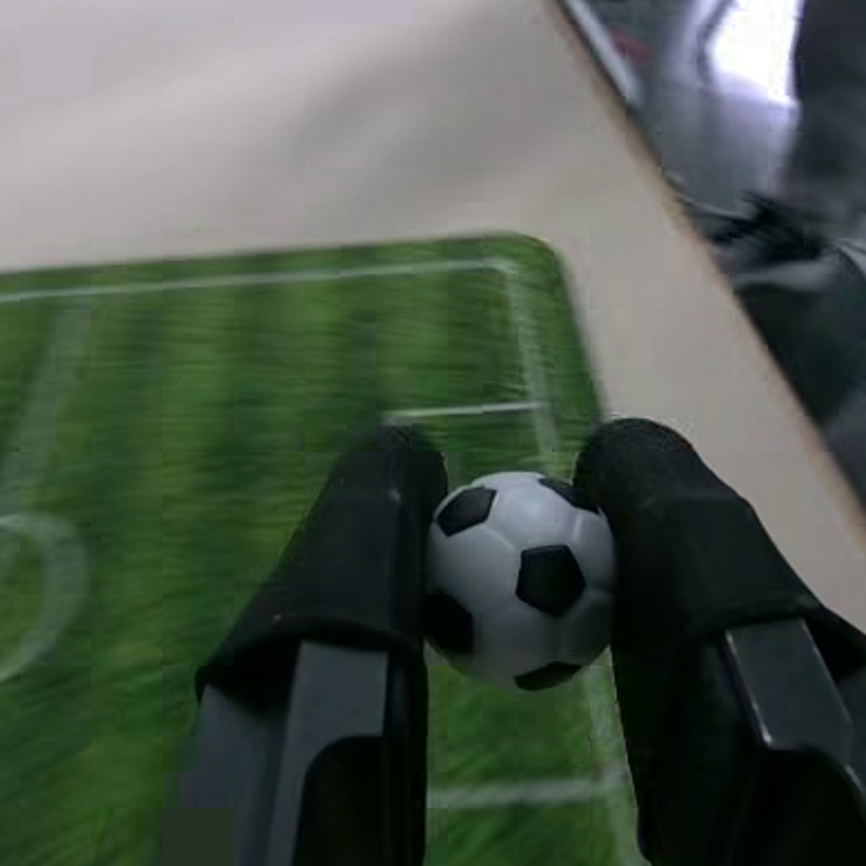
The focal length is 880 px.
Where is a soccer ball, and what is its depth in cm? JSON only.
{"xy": [513, 573], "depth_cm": 8.1}
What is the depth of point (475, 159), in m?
0.263
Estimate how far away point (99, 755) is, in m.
0.138
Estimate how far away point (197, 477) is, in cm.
17.9
